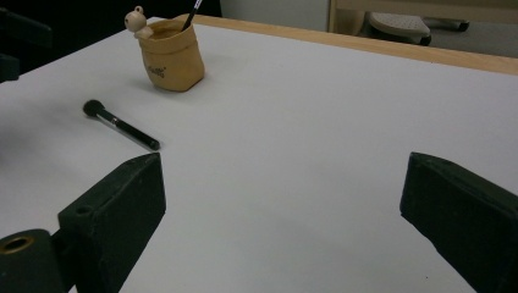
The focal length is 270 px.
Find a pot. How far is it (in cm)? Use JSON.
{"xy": [170, 55], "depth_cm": 33.9}
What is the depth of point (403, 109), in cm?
29.8
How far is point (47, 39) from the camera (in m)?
0.307
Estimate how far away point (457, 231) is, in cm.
7.2
